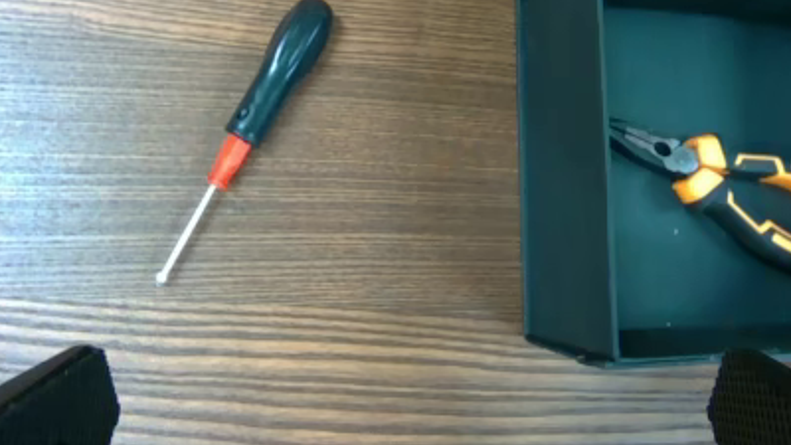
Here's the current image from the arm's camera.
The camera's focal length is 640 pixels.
What's the spacing between the jaw tips and the dark-handled screwdriver near column 301, row 36? Round it. Spell it out.
twenty-two centimetres
